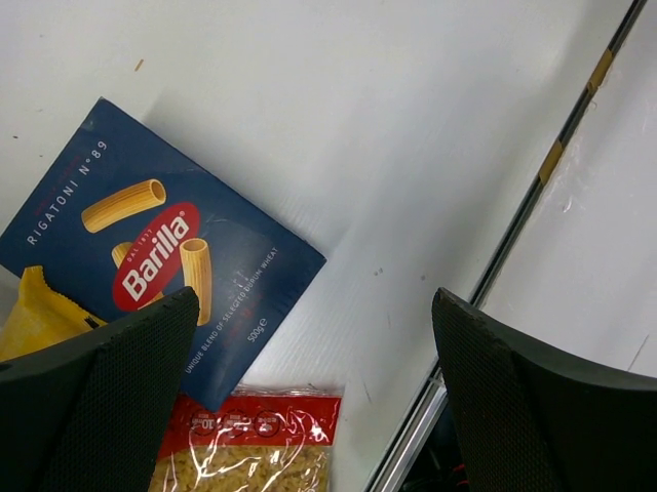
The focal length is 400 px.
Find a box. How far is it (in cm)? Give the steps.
Position in the image: (126, 222)
Endpoints: (45, 176), (270, 336)
Size in the image = √((270 − 45)² + (336 − 176)²) = 276 px
Actual size ≈ 19.2 cm
Depth = focal length × actual size / size in the image = 400 × 19.2 / 276 = 27.8 cm
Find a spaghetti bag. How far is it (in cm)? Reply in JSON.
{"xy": [268, 441], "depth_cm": 33.2}
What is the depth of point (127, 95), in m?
0.350
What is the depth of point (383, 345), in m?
0.360
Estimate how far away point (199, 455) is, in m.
0.326
